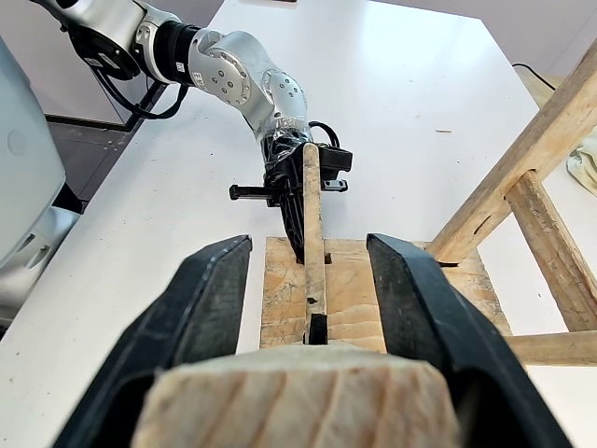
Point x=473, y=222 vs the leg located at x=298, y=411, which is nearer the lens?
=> The leg located at x=298, y=411
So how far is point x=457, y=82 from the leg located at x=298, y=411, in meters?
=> Roughly 0.633 m
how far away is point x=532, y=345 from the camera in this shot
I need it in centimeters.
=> Roughly 17.7 cm
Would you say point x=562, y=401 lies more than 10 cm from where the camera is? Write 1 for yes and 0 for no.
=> 1
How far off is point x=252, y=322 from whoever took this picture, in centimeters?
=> Roughly 26.0 cm
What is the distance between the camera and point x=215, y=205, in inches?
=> Roughly 13.2 in
